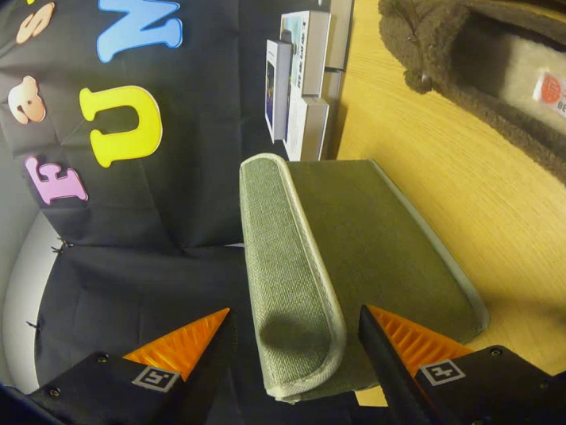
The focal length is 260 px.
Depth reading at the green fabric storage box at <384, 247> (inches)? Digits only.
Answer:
8.3
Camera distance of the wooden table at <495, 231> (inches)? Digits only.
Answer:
6.2
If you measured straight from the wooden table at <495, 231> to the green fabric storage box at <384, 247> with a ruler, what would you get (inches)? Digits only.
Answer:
3.9
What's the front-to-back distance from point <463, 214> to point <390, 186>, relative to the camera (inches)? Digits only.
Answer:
3.6
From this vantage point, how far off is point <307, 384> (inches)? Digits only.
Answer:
4.2
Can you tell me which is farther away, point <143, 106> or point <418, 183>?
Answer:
point <143, 106>
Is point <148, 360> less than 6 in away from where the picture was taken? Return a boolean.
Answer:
true
